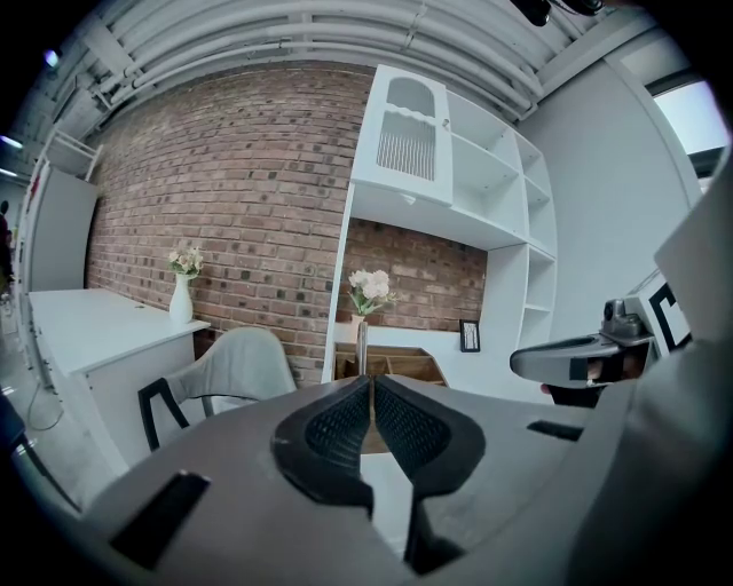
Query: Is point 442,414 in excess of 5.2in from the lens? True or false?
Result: False.
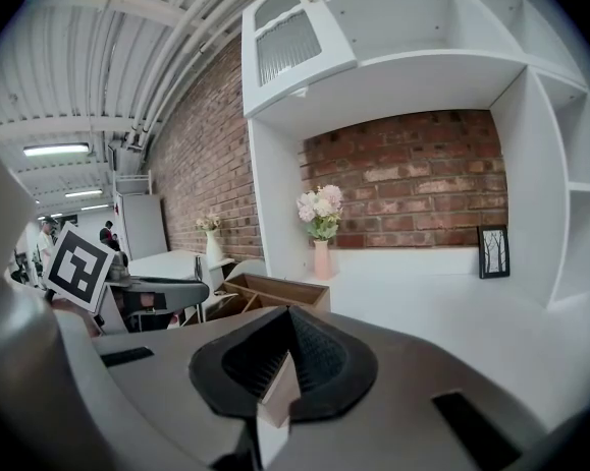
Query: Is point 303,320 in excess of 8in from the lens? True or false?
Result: False.
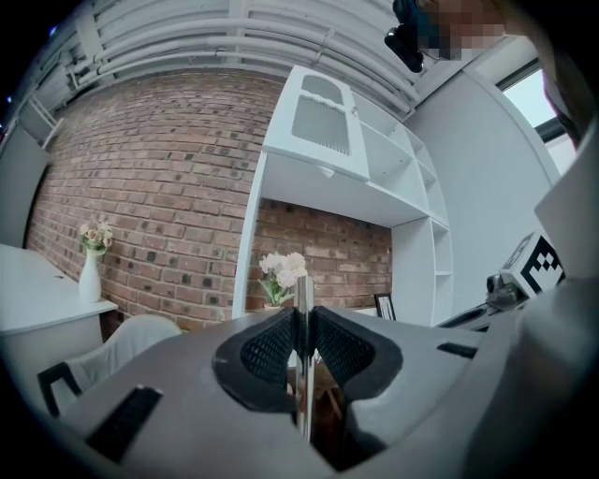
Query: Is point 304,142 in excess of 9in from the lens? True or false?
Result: True.
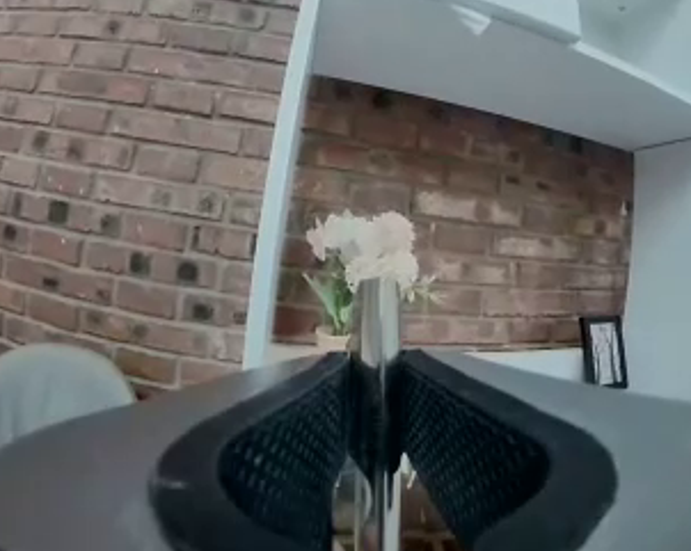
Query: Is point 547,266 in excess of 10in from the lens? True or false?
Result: True.
